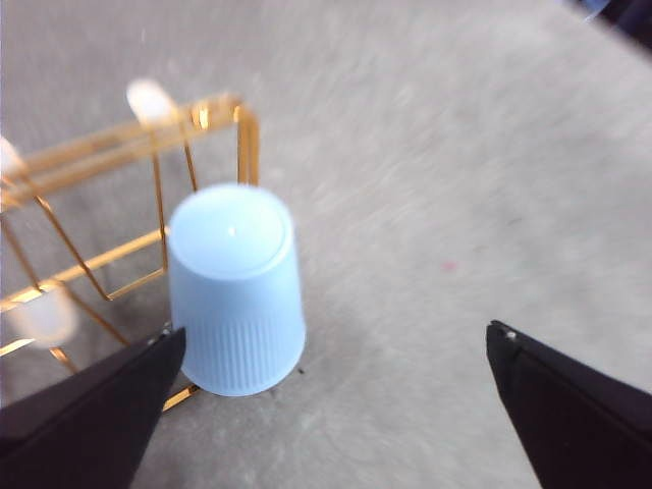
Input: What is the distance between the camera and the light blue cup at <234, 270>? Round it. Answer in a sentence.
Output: Looking through the camera, the light blue cup at <234, 270> is about 0.20 metres away.
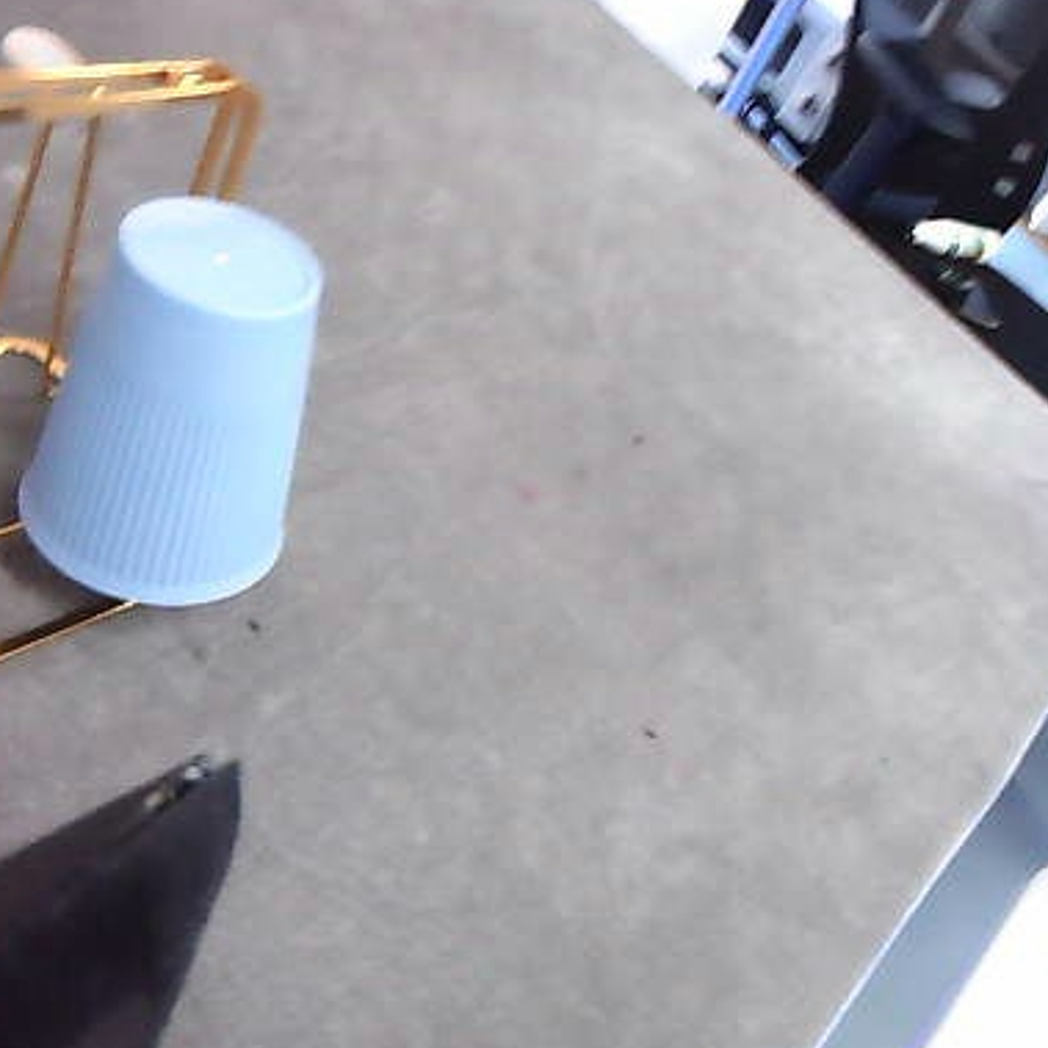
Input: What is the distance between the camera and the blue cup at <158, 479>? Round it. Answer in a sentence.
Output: Looking through the camera, the blue cup at <158, 479> is about 0.37 metres away.
